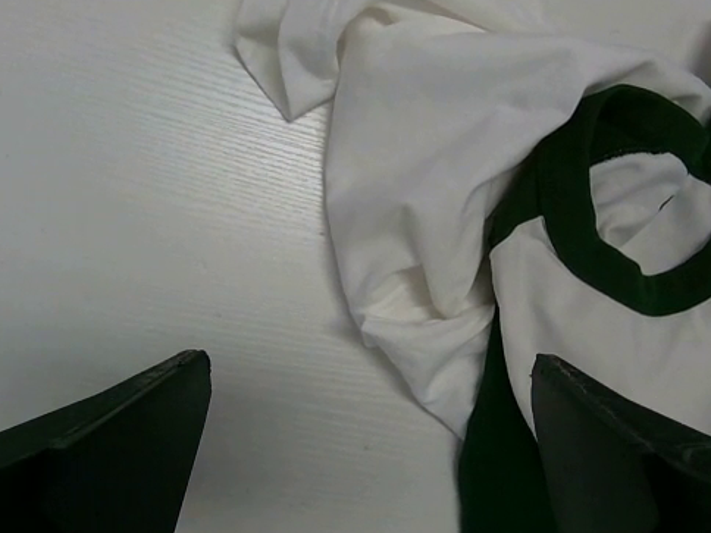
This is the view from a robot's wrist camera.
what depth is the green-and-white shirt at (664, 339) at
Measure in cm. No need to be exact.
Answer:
31
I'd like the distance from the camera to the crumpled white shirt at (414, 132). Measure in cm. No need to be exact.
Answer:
30
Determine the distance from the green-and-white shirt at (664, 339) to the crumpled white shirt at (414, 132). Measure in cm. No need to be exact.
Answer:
18
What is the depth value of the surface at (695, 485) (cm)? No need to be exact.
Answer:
6
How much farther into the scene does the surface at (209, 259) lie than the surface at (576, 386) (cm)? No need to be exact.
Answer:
21
